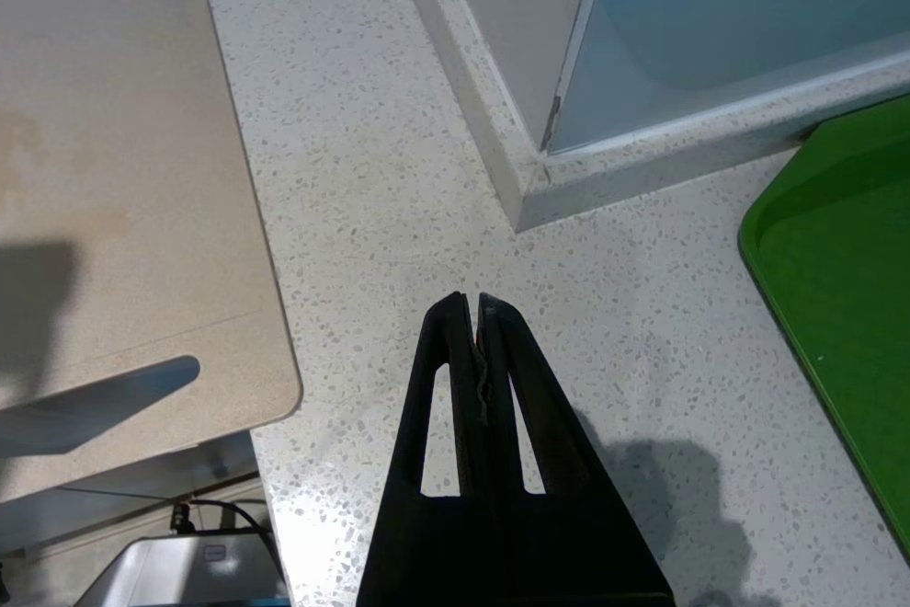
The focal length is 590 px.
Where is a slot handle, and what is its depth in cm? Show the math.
Location: (58, 419)
Edges: (53, 394), (70, 452)
Size in pixels = sqrt((70 - 53)**2 + (452 - 394)**2) = 60 px
Real size ~ 3.3 cm
Depth = focal length * real size / size in pixels = 590 * 3.3 / 60 = 32.5 cm
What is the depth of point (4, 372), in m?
0.322
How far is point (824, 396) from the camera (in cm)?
30.3
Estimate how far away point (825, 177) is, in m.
0.338
